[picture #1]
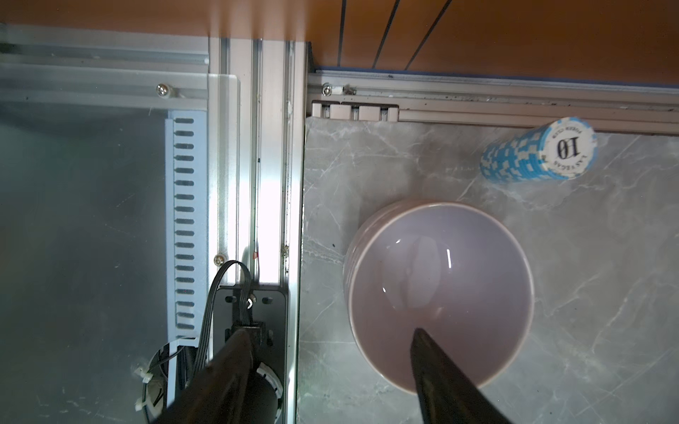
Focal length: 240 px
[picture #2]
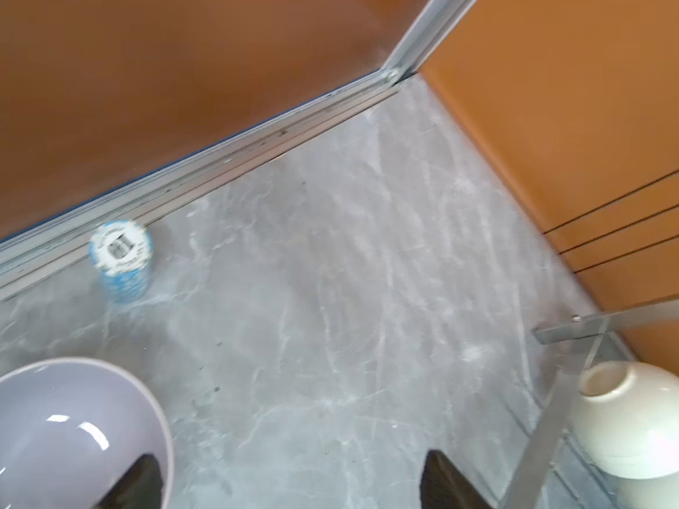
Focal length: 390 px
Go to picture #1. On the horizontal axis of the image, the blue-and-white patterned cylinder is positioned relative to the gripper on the right.
